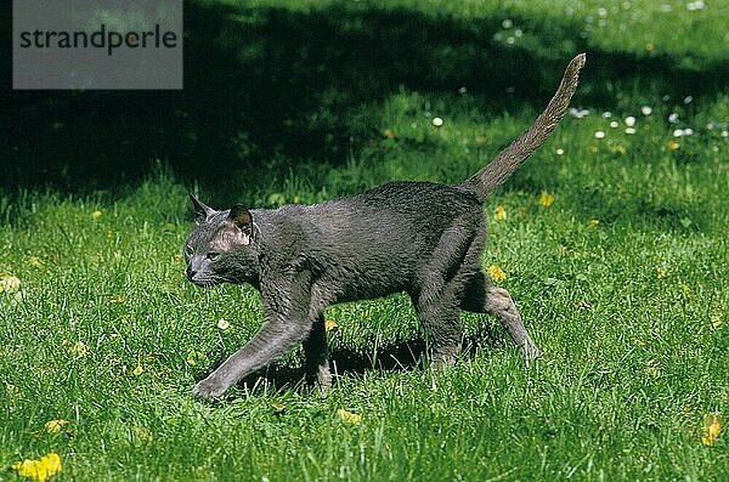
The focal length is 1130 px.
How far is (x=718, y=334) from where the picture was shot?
167 inches

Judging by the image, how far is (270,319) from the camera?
3.71 m

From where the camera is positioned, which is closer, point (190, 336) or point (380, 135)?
point (190, 336)

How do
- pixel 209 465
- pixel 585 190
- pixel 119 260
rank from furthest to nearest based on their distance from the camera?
1. pixel 585 190
2. pixel 119 260
3. pixel 209 465

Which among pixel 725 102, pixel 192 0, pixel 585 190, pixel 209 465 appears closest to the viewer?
pixel 209 465

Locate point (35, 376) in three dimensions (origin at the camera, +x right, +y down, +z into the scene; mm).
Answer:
(-1109, 459, 3818)

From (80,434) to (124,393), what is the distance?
29 cm

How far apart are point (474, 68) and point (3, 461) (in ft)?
19.4

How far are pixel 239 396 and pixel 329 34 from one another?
561cm

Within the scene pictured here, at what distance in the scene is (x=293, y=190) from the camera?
6.08 metres

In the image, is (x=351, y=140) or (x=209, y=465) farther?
(x=351, y=140)

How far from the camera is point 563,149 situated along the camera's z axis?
6.79m

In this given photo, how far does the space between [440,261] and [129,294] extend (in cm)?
143

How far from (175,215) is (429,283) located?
2167mm

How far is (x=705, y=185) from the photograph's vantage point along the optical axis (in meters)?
6.18

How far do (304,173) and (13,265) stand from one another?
184cm

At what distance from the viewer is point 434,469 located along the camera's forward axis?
313 centimetres

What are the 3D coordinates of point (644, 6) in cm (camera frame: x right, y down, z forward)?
(280, -235, 1132)

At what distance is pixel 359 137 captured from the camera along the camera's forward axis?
277 inches

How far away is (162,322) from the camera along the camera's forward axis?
4.32 meters

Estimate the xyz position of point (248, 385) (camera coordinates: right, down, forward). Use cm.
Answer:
(-41, 52, 403)

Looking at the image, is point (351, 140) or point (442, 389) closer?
point (442, 389)

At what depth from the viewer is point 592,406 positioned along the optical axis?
3568 millimetres
